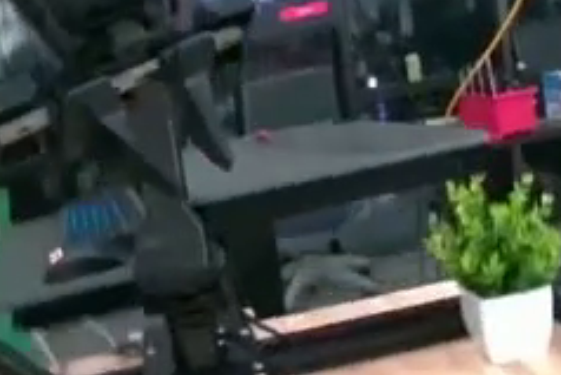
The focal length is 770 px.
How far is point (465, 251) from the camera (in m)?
0.69
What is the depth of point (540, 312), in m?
0.69
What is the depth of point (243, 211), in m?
1.08
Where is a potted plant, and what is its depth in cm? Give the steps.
Position in the image: (498, 241)
Edge pixels: (495, 200), (502, 360)
Apparent size = √((502 - 495)² + (360 - 200)²) = 160 px
True size ≈ 15.0 cm
Distance = focal length × true size / apparent size = 770 × 15.0 / 160 = 72.2 cm
